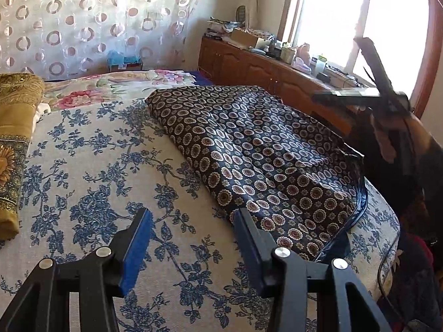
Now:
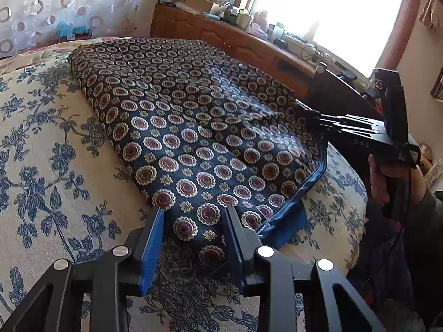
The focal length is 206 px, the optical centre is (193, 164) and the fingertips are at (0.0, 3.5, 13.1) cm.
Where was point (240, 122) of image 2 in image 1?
[296, 171]
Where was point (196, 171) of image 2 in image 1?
[271, 213]
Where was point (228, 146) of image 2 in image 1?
[288, 195]
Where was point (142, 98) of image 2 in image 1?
[223, 150]
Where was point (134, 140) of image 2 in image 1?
[225, 188]
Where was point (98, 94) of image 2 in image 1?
[188, 144]
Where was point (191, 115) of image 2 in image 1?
[259, 166]
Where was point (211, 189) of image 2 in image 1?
[283, 226]
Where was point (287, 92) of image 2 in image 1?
[331, 139]
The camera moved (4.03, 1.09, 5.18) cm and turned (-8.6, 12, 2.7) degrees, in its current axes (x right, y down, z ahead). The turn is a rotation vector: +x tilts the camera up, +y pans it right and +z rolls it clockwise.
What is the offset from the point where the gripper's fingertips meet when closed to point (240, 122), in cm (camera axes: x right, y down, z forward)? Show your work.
In image 1: (296, 171)
Lens distortion: too large to triangulate
Estimated depth ≈ 20.4 cm
Right of the camera ≈ 4.8 cm
Down from the camera ≈ -4.3 cm
From the fingertips = (right, down, depth) - fingertips = (4.8, -4.3, 20.4) - (0.0, 3.5, 13.1) = (4.8, -7.8, 7.3) cm
Is that point where the fingertips would close? no
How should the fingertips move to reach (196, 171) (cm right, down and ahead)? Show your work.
In image 1: (271, 213)
Lens distortion: too large to triangulate
Estimated depth ≈ 15.3 cm
Right of the camera = (x - centre x) × depth / focal length = (196 - 193) × 15.3 / 206 = 0.2 cm
Down from the camera = (y - centre y) × depth / focal length = (171 - 164) × 15.3 / 206 = 0.5 cm
From the fingertips = (right, down, depth) - fingertips = (0.2, 0.5, 15.3) - (0.0, 3.5, 13.1) = (0.2, -3.0, 2.2) cm
Is that point where the fingertips would close? no
